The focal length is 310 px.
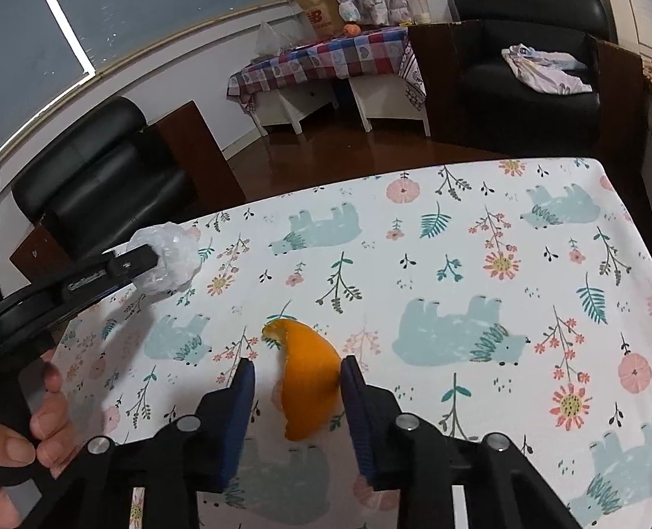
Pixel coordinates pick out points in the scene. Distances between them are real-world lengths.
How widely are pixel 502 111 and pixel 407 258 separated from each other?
1.10 metres

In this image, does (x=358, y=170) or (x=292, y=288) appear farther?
(x=358, y=170)

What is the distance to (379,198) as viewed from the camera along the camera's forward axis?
0.21 meters

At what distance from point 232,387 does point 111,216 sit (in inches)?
47.77

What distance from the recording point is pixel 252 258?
0.22 metres

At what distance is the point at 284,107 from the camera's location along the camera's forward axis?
175.3 cm

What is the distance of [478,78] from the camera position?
34.70 inches

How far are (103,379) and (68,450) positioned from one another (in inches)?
3.84

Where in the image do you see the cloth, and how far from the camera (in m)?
(501, 230), 0.166 m

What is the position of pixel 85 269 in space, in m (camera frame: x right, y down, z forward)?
(-0.112, 0.000, 0.112)

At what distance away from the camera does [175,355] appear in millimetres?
178

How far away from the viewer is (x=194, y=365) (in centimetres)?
16.8

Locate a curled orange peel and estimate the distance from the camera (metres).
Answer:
(309, 370), 0.121 metres

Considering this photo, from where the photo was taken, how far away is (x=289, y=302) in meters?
0.18

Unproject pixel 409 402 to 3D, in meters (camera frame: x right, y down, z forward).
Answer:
(0.037, 0.058, 0.119)

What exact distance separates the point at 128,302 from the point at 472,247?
0.28 metres

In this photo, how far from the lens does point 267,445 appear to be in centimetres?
12.2

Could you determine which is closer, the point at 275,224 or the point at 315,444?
the point at 315,444

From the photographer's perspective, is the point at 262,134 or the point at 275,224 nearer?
the point at 275,224
